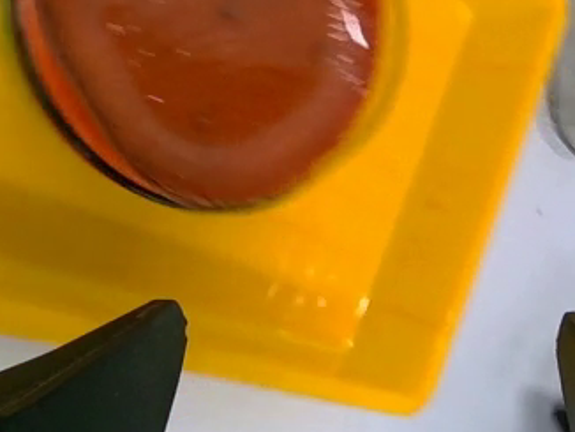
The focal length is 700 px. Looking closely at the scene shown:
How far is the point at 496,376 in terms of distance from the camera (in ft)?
1.589

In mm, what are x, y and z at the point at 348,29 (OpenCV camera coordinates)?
(27, -81, 304)

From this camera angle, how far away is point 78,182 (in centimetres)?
29.9

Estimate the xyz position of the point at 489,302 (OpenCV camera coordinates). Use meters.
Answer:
(0.140, 0.060, 0.466)

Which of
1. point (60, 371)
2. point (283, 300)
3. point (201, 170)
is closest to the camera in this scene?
point (60, 371)

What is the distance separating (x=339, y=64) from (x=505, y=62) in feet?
0.405

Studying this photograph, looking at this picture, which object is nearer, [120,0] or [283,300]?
[120,0]

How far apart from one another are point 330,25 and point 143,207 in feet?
0.371

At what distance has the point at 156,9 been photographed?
0.849ft

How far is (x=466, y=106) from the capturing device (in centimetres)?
38.8

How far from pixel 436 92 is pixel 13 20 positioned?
225 mm

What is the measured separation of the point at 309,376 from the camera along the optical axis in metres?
0.307

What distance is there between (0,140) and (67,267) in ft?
0.186

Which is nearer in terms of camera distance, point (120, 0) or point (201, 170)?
point (120, 0)

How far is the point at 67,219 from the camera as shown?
0.299 m

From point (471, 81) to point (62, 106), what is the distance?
0.236 metres

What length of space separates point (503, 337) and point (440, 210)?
6.09 inches

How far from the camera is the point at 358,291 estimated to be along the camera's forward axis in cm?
39.3

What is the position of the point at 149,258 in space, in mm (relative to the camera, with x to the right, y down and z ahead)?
(-60, 19, 321)

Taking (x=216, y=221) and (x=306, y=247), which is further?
(x=306, y=247)

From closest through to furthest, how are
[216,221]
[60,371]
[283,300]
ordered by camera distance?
[60,371] → [216,221] → [283,300]

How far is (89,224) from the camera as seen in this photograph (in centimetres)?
30.5

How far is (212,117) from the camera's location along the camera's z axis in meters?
0.278
